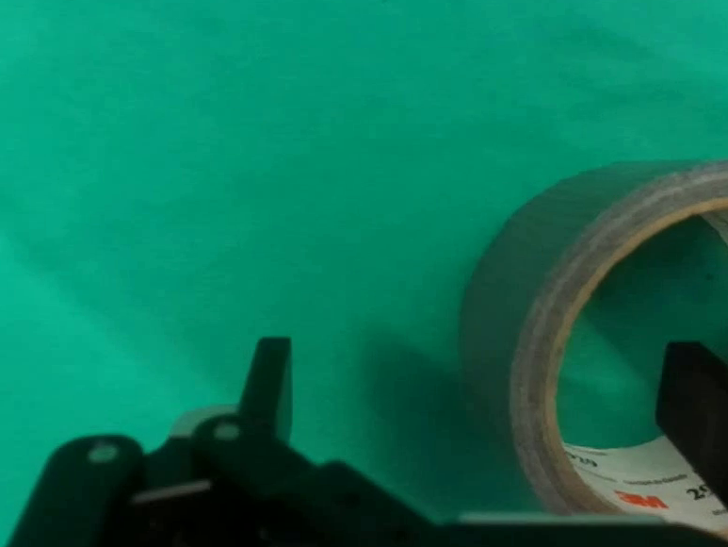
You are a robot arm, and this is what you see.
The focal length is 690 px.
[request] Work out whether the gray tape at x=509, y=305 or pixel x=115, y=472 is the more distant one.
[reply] the gray tape at x=509, y=305
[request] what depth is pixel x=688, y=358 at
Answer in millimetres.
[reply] 150 mm
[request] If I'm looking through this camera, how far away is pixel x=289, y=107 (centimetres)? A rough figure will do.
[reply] 19 cm
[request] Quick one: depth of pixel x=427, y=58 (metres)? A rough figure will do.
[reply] 0.19 m
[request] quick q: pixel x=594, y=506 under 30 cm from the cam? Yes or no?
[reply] yes
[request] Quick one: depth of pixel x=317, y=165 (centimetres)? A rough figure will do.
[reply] 19 cm
